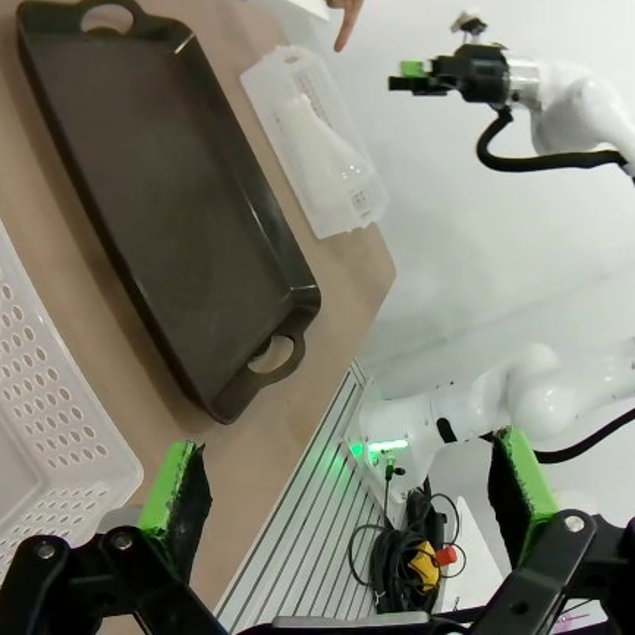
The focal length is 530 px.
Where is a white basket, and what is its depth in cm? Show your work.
Location: (345, 198)
Endpoints: (272, 52), (358, 227)
Size in the image = √((358 − 272)² + (227 − 52)²) = 195 px
True size ≈ 27.8 cm
Distance from the camera = focal length × true size ÷ size in the image = 530 × 27.8 ÷ 195 = 75.6 cm
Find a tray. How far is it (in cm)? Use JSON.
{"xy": [181, 206], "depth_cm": 50.1}
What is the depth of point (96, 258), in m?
0.38
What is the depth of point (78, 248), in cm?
36.9
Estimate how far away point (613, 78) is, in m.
1.33
